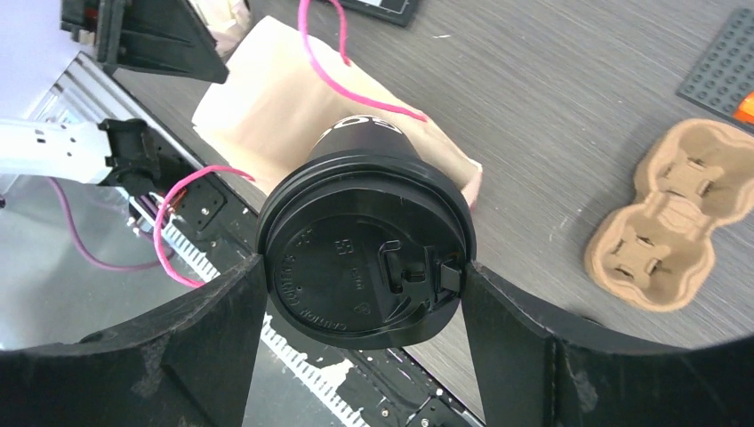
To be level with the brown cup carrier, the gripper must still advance 17.2 cm.
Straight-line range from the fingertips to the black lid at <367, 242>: 1.6 cm.
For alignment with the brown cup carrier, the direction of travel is right.
